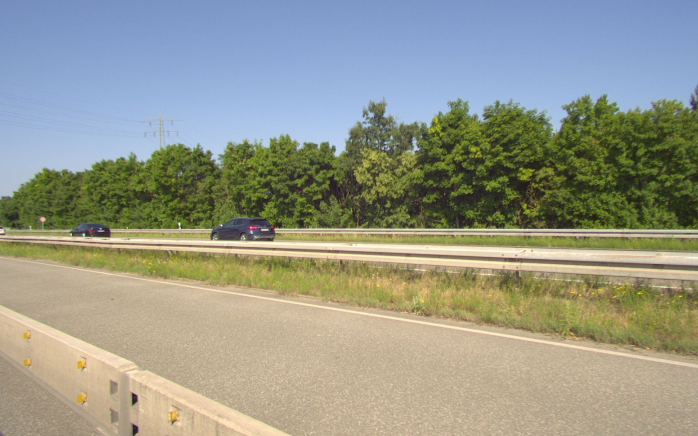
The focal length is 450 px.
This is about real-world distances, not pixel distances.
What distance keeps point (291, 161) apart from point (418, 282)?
95.8ft

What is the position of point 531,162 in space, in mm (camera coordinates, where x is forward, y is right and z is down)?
(26292, 10715, -3162)

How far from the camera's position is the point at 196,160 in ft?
166

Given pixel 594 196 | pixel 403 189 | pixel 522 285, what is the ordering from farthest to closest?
pixel 403 189 > pixel 594 196 > pixel 522 285

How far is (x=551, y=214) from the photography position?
85.5ft

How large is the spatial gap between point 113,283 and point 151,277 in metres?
1.22

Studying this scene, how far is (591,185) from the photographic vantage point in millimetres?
22872

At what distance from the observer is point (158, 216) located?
5208cm

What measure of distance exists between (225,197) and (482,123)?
103 feet

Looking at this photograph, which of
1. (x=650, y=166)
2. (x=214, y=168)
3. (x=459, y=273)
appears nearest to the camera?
(x=459, y=273)

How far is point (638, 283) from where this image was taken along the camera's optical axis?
23.1 ft

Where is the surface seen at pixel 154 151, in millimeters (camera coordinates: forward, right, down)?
(51175, -22093, -7339)

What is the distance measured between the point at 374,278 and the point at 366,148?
2583 cm

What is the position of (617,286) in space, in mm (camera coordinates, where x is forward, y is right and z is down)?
(7002, 4203, 1039)

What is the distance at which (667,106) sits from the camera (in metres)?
20.8

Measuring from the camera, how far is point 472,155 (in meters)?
24.7

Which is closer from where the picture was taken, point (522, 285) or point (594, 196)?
point (522, 285)

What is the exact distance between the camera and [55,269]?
50.6 ft

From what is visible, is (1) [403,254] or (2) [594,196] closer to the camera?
(1) [403,254]

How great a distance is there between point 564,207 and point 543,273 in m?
18.1

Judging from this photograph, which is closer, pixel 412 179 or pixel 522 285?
pixel 522 285

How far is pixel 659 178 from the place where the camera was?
24.6 metres

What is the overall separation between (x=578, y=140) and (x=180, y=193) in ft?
145
